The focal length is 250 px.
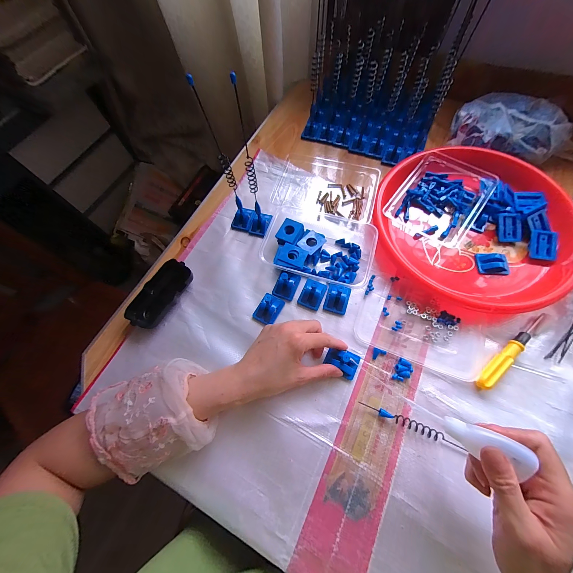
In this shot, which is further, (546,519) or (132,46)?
(132,46)

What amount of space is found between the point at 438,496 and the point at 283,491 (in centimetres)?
17.7

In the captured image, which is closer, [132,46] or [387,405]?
[387,405]

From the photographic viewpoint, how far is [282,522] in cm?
28.0

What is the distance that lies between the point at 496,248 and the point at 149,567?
61.0 centimetres

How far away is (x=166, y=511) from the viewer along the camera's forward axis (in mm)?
358

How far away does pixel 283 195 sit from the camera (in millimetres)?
464

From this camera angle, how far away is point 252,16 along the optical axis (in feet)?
1.697

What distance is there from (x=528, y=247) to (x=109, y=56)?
1.222m

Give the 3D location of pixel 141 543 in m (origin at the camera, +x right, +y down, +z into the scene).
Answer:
(-0.194, 0.344, 0.332)

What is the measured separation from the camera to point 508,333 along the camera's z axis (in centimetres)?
34.8

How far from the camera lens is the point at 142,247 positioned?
0.869 m

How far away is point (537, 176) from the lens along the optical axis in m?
0.409

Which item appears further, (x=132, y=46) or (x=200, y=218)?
(x=132, y=46)

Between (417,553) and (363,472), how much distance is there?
3.43 inches

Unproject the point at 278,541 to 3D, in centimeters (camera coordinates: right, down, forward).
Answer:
(-0.9, 28.2, 27.4)

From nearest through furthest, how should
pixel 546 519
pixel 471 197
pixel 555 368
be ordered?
pixel 546 519 < pixel 555 368 < pixel 471 197

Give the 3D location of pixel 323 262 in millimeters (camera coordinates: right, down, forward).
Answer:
(61, -39, 404)

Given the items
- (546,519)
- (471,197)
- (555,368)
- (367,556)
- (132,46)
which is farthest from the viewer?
(132,46)

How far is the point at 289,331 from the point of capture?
1.003ft

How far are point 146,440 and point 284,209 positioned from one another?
38.2 centimetres

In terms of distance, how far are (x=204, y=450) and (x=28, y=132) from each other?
37.89 inches

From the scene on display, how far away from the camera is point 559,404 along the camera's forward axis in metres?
0.310
